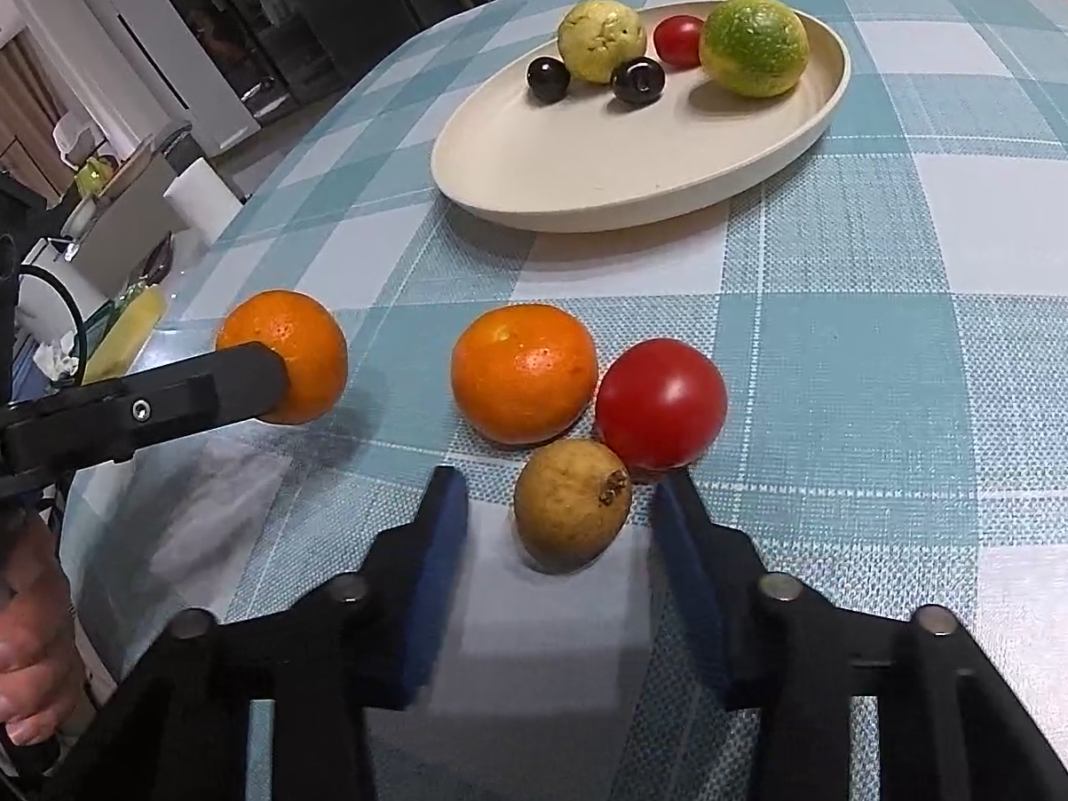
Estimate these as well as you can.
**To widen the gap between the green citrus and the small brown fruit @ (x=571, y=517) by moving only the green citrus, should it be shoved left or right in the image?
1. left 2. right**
2.

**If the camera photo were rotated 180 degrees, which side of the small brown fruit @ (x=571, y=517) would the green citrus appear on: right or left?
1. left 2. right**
1.

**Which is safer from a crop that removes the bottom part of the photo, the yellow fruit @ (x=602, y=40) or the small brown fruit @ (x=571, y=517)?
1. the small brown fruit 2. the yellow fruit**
2.

